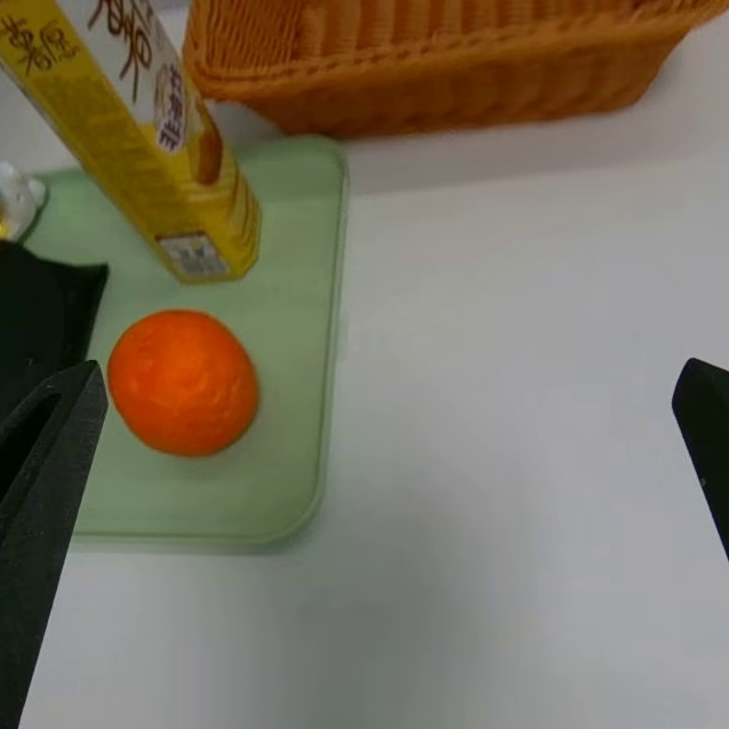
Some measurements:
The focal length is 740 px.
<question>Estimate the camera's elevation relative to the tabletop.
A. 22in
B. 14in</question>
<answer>B. 14in</answer>
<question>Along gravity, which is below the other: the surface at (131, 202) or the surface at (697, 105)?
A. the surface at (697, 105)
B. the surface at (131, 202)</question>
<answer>A. the surface at (697, 105)</answer>
